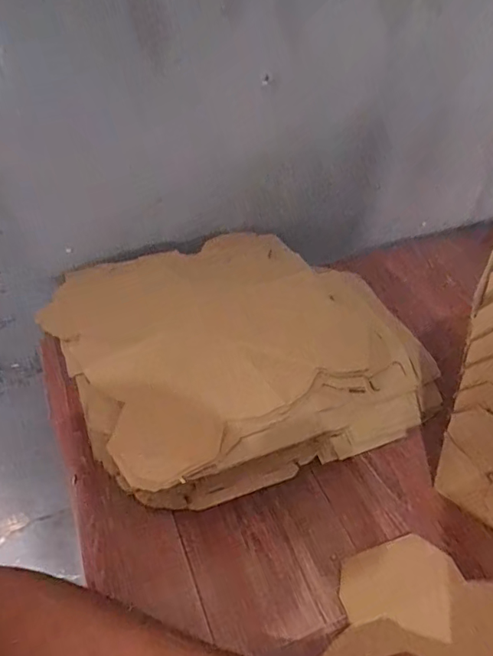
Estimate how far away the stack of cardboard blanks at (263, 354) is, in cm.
52.0
